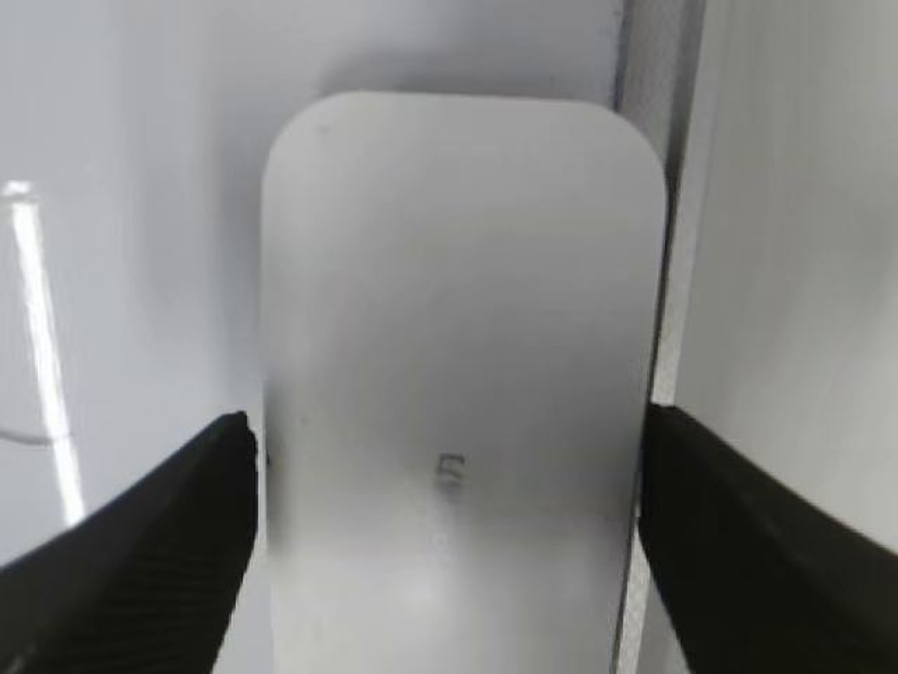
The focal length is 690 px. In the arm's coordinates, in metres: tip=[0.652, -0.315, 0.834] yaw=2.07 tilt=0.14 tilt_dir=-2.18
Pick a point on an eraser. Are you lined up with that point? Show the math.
Eraser: pixel (463, 308)
Where the gripper would land: (445, 456)
Gap right in the image ≈ 0.003 m
Gap up in the image ≈ 0.029 m
Image right, in the arm's axes = (cos(yaw), sin(yaw)) = (cos(2.07), sin(2.07)) = (-0.479, 0.878)
Image up, in the arm's axes = (-sin(yaw), cos(yaw)) = (-0.878, -0.479)
Move = gap right × image right + gap up × image up = 0.003 × (-0.479, 0.878) + 0.029 × (-0.878, -0.479) = (-0.027, -0.011) m
Goal = tip + move = (0.652, -0.315) + (-0.027, -0.011) = (0.625, -0.326) m
Length of the move = √((-0.027)² + (-0.011)²) = 0.029 m
Lined up (within 0.02 m)? 0.029 ≥ 0.02, so no
